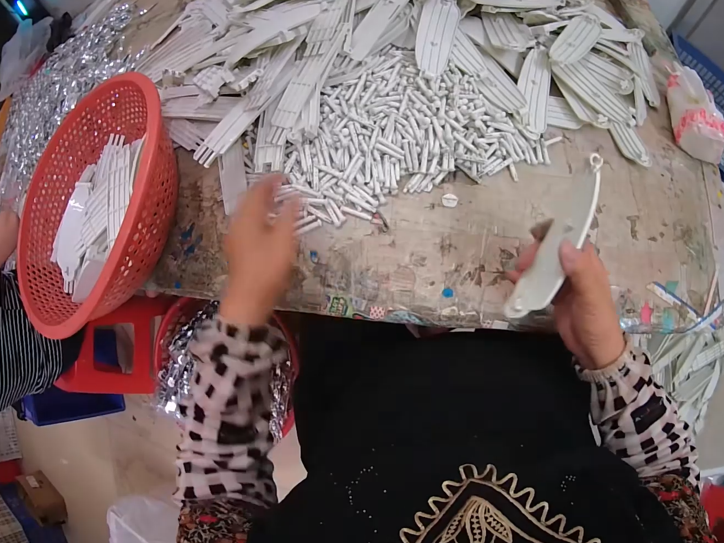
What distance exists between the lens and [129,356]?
50.16 inches

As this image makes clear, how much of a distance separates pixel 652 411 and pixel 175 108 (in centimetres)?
72.1

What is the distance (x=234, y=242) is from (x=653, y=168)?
1.857 ft

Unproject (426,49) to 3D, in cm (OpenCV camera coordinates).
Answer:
(7.5, -28.9, 36.4)

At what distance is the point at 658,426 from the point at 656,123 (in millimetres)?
479

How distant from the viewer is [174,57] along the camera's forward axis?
0.480 m

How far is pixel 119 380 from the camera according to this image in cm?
82.9

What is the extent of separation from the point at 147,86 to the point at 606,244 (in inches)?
24.87

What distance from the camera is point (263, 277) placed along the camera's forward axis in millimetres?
299

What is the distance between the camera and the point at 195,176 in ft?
1.512

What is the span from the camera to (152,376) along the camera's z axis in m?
0.915

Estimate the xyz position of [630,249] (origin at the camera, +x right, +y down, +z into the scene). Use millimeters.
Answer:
(345, -29, 336)

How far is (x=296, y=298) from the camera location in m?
0.397

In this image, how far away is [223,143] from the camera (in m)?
0.374

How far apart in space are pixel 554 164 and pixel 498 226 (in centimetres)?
12.3

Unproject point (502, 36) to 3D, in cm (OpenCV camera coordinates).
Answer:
(18.5, -33.2, 35.9)

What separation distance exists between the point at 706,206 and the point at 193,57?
909mm

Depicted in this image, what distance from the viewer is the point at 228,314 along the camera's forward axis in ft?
0.969
